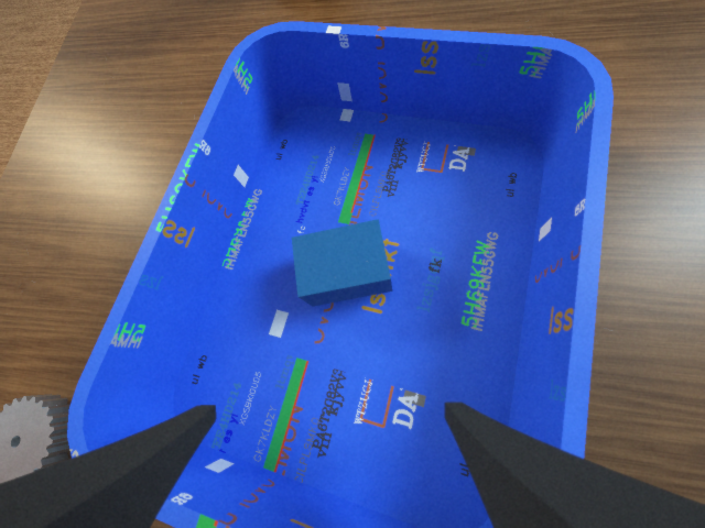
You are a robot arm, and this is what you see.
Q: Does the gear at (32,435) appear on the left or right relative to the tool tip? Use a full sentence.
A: Relative to my fingers, the gear at (32,435) is on my left.
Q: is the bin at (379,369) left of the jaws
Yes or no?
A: No.
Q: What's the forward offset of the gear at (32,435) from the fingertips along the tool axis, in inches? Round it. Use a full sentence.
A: The forward offset of the gear at (32,435) from the gripper's fingertips along the gripper's axis is 3 in.
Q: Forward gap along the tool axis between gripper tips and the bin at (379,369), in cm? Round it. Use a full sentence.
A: Looking down the gripper's axis, the fingertips are behind the bin at (379,369) by 7 cm.
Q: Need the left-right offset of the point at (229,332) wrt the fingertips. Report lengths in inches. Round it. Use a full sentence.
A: The lateral shift required before the jaws line up with the point at (229,332) is 3 in left.
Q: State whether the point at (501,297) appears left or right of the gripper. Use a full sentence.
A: For alignment with the point at (501,297), the direction of travel is right.
